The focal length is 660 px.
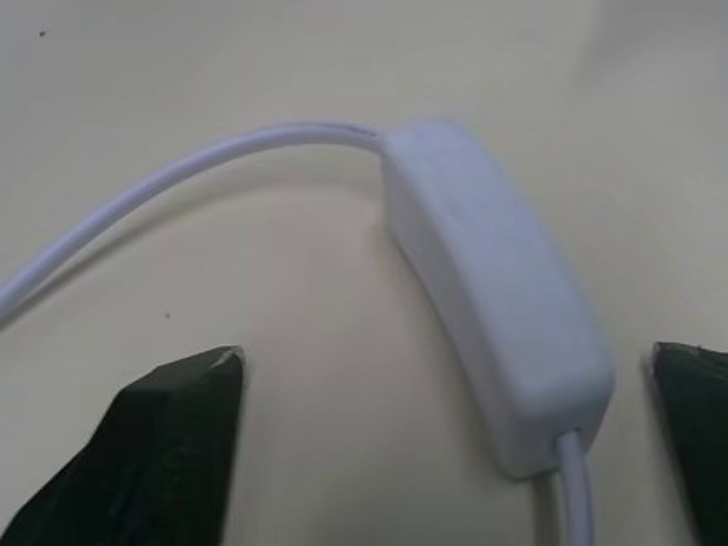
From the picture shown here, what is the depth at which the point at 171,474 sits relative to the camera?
2.89 inches

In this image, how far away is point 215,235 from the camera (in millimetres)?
134

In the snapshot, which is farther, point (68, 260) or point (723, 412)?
point (68, 260)

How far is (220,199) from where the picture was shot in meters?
0.139

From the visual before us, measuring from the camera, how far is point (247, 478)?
0.100 metres

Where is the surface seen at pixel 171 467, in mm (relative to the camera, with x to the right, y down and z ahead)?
(-22, 22, 73)

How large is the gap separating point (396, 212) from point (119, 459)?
66 millimetres

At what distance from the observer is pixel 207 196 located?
140mm

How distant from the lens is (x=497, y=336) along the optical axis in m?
0.085

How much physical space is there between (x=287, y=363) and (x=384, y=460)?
2.5cm

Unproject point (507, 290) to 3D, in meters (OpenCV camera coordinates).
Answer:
(0.020, 0.002, 0.089)

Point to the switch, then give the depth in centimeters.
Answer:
(495, 292), 8.9 centimeters

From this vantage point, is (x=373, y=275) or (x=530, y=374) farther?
(x=373, y=275)

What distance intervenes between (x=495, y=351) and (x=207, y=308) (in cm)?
6.0

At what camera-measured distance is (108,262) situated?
13.3 centimetres

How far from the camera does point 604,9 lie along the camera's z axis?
0.582 ft

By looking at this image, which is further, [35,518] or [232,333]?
[232,333]
